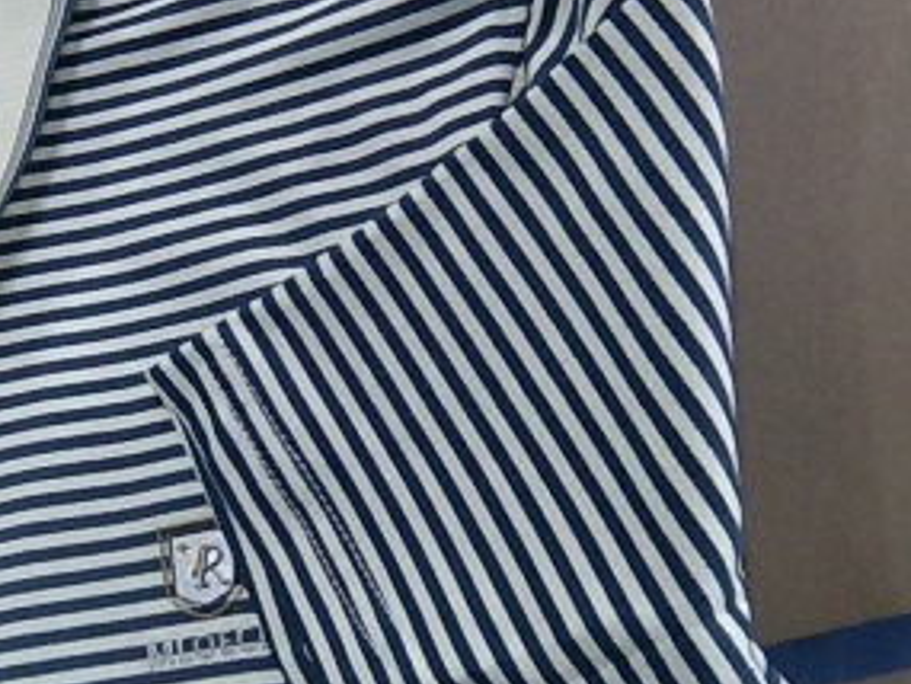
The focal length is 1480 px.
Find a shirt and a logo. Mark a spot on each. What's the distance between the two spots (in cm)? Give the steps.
Shirt: pixel (17, 624), depth ≈ 33.8 cm
Logo: pixel (199, 586), depth ≈ 32.3 cm
Gap in the image plane ≈ 4.4 cm
Depth gap = 33.8 - 32.3 = 1.5 cm
Straight-line distance = √(gap in the image plane² + depth gap²) = √(4.4² + 1.5²) = 4.6 cm
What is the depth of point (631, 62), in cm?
28.7
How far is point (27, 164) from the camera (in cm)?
35.3
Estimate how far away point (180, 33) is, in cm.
34.8
